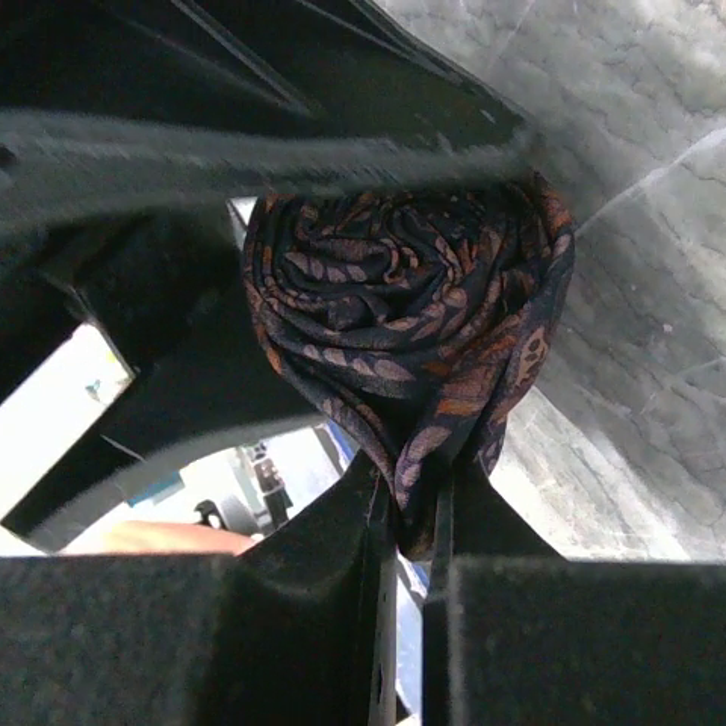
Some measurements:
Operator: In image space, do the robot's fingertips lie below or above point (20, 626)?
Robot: In the photo, the robot's fingertips are above point (20, 626).
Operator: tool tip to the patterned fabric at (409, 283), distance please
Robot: The straight-line distance between the gripper tips and the patterned fabric at (409, 283) is 5 centimetres.
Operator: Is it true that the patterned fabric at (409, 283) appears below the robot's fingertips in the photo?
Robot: No.
